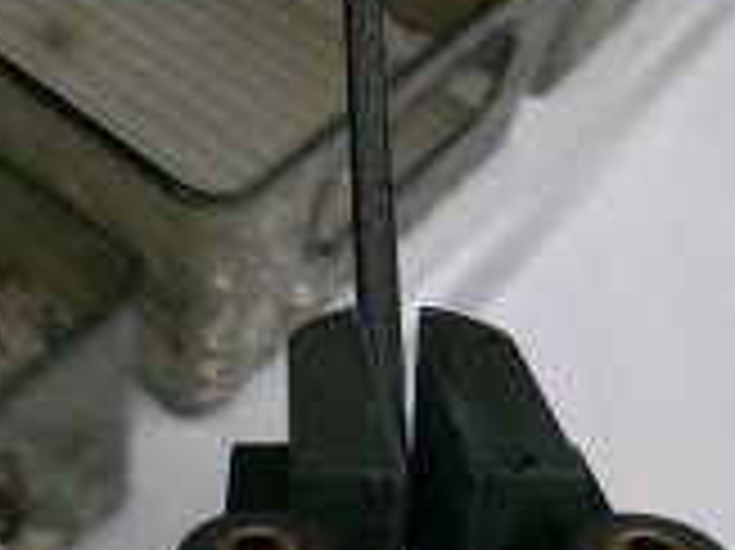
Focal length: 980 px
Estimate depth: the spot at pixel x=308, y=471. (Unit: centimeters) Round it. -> About 8 centimeters.
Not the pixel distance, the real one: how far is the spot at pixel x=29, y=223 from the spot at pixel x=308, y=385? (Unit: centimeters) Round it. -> About 11 centimeters.
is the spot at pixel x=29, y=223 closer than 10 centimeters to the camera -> No.
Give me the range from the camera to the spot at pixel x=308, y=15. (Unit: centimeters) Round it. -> About 34 centimeters.
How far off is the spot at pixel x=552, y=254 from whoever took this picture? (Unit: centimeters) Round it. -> About 29 centimeters.
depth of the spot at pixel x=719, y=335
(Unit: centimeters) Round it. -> About 28 centimeters.
